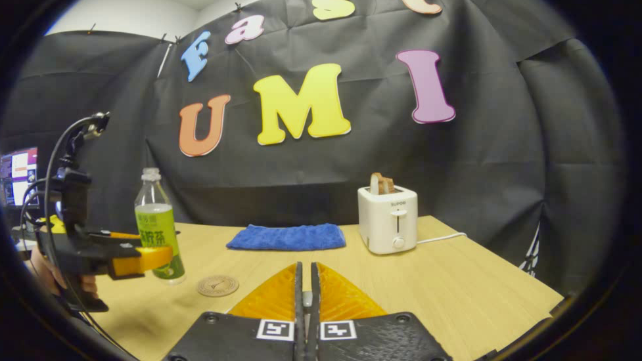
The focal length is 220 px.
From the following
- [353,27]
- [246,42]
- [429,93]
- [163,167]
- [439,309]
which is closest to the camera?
[439,309]

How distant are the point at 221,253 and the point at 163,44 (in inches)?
65.36

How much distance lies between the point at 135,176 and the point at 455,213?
1.49m

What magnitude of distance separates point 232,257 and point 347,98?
26.12 inches

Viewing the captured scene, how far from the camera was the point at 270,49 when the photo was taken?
2.397ft

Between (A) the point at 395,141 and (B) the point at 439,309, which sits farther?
(A) the point at 395,141

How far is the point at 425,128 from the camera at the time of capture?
1.922 feet

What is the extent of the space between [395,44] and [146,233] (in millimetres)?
912

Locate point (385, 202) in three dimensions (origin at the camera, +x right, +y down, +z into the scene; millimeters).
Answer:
(142, 56, 444)

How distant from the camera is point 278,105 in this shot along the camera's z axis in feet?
2.37

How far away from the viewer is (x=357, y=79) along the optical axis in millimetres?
640

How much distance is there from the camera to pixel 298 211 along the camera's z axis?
0.72 metres

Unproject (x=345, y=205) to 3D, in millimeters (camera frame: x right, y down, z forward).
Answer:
(82, 94, 692)

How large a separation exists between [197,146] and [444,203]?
1.03 m

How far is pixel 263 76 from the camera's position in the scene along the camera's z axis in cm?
73.8

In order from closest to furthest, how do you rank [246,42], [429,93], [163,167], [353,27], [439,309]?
[439,309], [429,93], [353,27], [246,42], [163,167]

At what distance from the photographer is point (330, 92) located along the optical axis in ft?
2.20

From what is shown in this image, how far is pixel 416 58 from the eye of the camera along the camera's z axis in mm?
538

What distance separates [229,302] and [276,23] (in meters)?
1.21

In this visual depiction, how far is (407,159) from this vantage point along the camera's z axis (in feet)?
2.05

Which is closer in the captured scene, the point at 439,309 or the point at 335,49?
the point at 439,309

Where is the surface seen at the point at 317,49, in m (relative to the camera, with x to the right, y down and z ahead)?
(-0.009, -0.590, 0.680)
